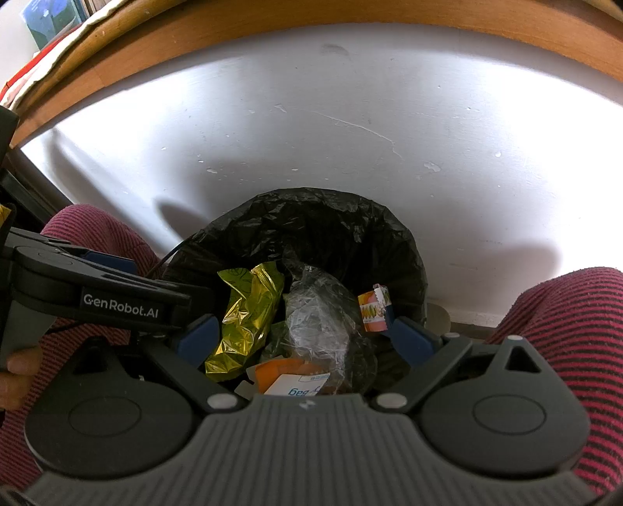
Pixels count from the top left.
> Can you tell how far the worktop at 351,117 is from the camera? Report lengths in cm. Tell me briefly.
The estimated depth of the worktop at 351,117 from the camera is 22.6 centimetres.
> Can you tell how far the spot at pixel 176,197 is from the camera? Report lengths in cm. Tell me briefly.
The estimated depth of the spot at pixel 176,197 from the camera is 43.0 centimetres.
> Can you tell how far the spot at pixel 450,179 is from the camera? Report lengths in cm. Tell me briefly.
The estimated depth of the spot at pixel 450,179 from the camera is 24.8 centimetres.
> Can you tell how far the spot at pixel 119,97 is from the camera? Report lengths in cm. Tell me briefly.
The estimated depth of the spot at pixel 119,97 from the camera is 25.5 centimetres.
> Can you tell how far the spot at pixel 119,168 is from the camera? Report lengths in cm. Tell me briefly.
The estimated depth of the spot at pixel 119,168 from the camera is 40.0 centimetres.
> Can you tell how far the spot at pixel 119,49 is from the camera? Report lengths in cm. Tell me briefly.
The estimated depth of the spot at pixel 119,49 from the camera is 17.0 centimetres.
